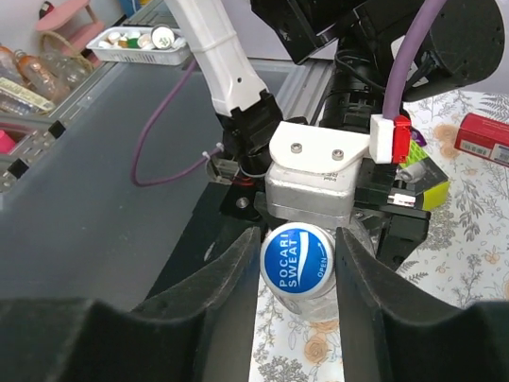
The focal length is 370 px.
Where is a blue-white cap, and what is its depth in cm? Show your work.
Pixel: (296, 252)
Opposite edges: (297, 222), (297, 298)
Span in the image = 298 - 222 = 76 px
Real span ≈ 2.8 cm
Distance = focal length * real span / span in the image = 370 * 2.8 / 76 = 13.6 cm
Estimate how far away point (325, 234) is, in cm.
14.1
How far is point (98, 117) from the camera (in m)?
0.775
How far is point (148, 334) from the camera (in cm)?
4.5
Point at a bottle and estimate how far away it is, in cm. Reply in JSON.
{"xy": [49, 87], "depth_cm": 102.5}
